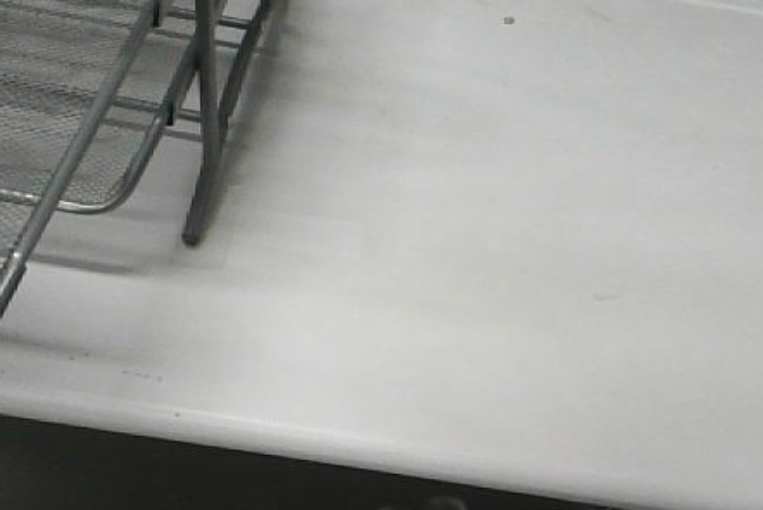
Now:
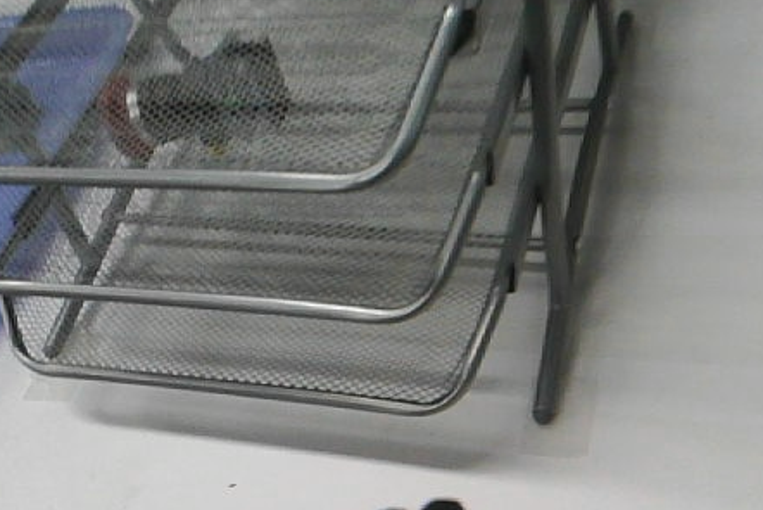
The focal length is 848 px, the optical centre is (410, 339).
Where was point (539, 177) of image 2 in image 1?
[198, 47]
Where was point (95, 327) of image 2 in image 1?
out of view
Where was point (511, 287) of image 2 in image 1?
[170, 122]
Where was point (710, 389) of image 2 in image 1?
[315, 232]
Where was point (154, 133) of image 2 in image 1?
out of view
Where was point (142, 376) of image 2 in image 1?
out of view
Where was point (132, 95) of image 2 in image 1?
out of view
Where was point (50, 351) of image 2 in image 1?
out of view
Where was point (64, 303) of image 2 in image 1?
out of view
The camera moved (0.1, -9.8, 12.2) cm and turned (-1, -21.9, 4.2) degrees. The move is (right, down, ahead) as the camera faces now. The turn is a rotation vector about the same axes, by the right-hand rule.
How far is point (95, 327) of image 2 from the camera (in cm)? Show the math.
Match in image 1: out of view, so can't triangulate
Depth by eye ≈ 45.1 cm
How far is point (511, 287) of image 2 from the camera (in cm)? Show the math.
Match in image 1: (170, 122)
Lens distortion: small
With the camera's turn undone = (170, 122) rotated by (1, 21.9, -4.2) degrees = (485, 120)
Shift in y = 120 − 287 = -167 px
Pixels from centre = 120 − 339 = -219 px
Depth = (focal length × move down − pixels from centre × move ahead) ÷ shift = (848 × (-9.8) − (-219) × 12.2) ÷ (-167) = (-8310.4 − (-2671.8)) ÷ (-167) = -5638.6 ÷ (-167) = 33.8 cm
